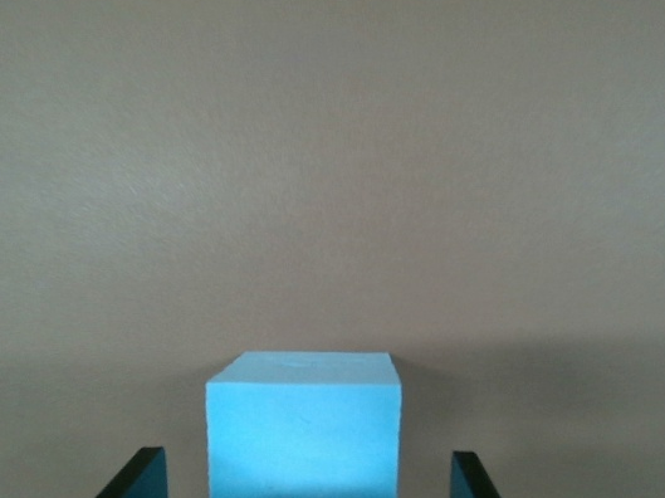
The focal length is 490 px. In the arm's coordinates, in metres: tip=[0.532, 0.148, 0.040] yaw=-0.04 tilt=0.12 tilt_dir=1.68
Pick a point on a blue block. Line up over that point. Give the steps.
Blue block: pixel (302, 473)
Where the gripper would land: (313, 462)
Error right in the picture ≈ -0.002 m
Error up in the picture ≈ 0.003 m
Picture right, in the arm's axes = (cos(yaw), sin(yaw)) = (cos(-0.04), sin(-0.04)) = (0.999, -0.040)
Picture up, in the arm's axes = (-sin(yaw), cos(yaw)) = (0.040, 0.999)
Move = error right · picture right + error up · picture up = -0.002 · (0.999, -0.040) + 0.003 · (0.040, 0.999) = (-0.002, 0.003) m
Target = tip + move = (0.532, 0.148) + (-0.002, 0.003) = (0.530, 0.151) m
Distance to move = √((-0.002)² + 0.003²) = 0.004 m
Lined up before moving (within 0.02 m)? 0.004 < 0.02, so yes
